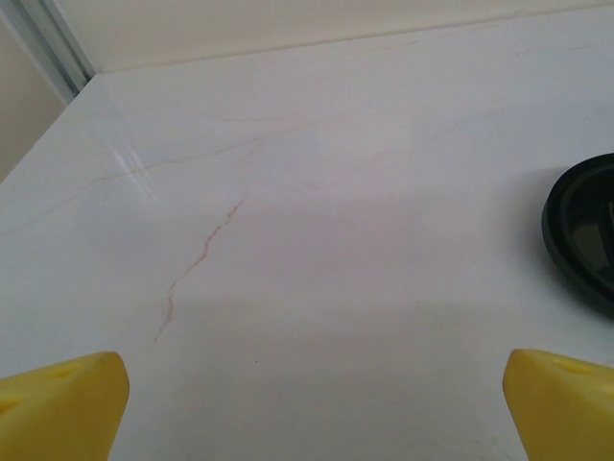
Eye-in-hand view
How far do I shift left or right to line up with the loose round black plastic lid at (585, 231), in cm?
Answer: 12.9 cm right.
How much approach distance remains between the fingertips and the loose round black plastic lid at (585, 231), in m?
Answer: 0.090 m.
